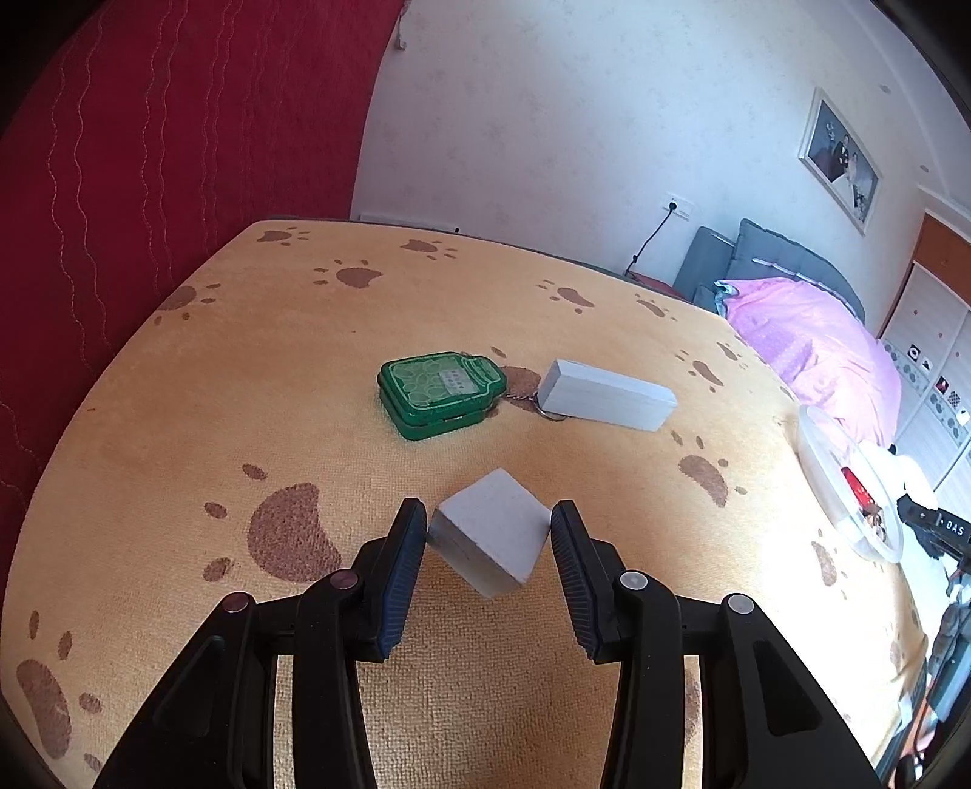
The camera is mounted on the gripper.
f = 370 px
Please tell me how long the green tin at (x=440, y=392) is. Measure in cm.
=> 7 cm
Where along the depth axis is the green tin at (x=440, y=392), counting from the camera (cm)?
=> 18 cm
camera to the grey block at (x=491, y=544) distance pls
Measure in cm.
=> 11 cm
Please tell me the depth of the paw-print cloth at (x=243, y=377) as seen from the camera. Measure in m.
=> 0.17 m
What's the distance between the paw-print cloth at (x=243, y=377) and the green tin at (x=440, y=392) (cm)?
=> 11 cm
